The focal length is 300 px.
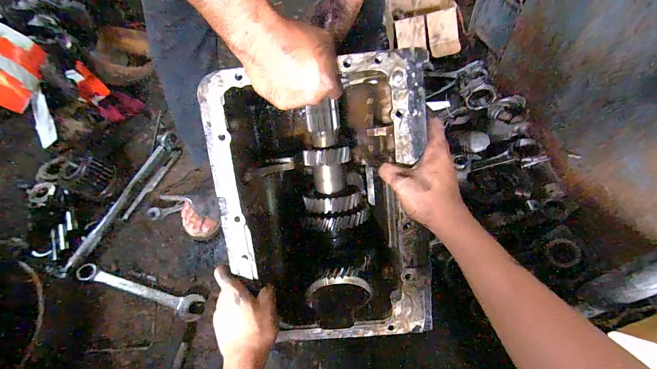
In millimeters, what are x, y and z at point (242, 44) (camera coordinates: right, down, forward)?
(-83, -136, 292)

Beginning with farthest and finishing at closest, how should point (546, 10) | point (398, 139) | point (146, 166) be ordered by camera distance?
1. point (146, 166)
2. point (546, 10)
3. point (398, 139)

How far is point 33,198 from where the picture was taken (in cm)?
77.5

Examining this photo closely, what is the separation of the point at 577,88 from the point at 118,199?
3.741 ft

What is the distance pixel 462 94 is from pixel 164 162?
0.86 m

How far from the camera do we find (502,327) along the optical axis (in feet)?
0.98

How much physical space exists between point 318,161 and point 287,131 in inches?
4.87

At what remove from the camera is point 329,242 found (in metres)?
0.57

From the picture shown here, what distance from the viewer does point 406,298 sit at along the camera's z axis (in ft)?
1.33

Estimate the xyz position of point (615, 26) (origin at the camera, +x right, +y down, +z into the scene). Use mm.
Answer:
(544, -300, 571)

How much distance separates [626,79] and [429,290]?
56.9 cm

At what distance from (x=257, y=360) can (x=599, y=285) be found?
55.0 cm

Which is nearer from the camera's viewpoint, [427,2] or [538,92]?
[538,92]

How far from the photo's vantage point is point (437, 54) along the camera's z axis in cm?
103.6

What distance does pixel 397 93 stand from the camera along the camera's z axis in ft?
1.13

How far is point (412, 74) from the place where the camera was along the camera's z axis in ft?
1.11

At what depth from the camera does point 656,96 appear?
517 millimetres

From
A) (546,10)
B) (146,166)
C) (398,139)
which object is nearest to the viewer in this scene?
(398,139)

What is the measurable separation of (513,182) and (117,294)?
3.087 feet

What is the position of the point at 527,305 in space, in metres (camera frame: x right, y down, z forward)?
(0.186, 0.113, 0.281)

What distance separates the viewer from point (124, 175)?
84.8 cm

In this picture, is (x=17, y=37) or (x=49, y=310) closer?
(x=49, y=310)

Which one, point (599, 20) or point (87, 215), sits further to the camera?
point (87, 215)
